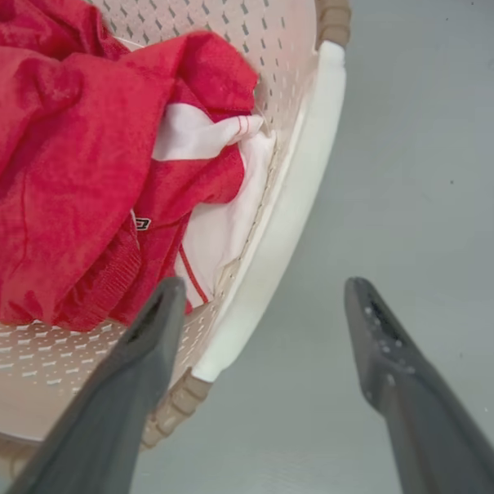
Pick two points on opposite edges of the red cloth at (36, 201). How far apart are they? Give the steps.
True span ≈ 21.3 cm
Endpoints: (3, 321), (90, 5)
Apparent span = sqrt((90 - 3)^2 + (321 - 5)^2) = 328 px
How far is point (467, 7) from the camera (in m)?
0.294
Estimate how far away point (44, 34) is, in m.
0.256
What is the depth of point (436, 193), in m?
0.289
